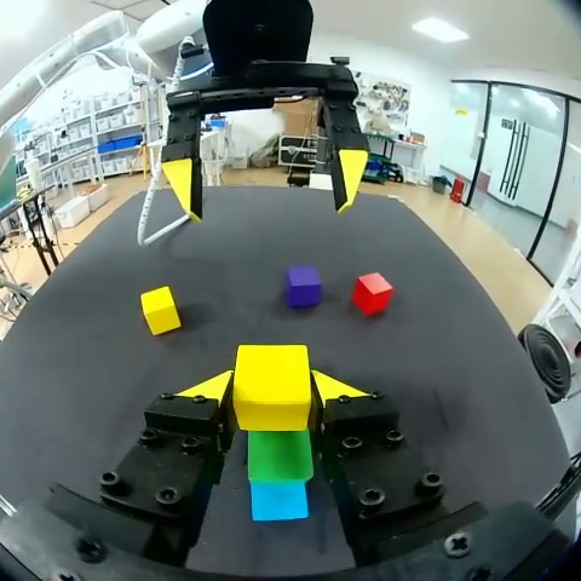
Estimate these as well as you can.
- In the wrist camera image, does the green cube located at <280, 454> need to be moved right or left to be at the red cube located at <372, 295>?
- right
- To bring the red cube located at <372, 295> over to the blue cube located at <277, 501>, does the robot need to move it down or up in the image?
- down
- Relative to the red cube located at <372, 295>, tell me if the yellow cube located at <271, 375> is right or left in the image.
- left
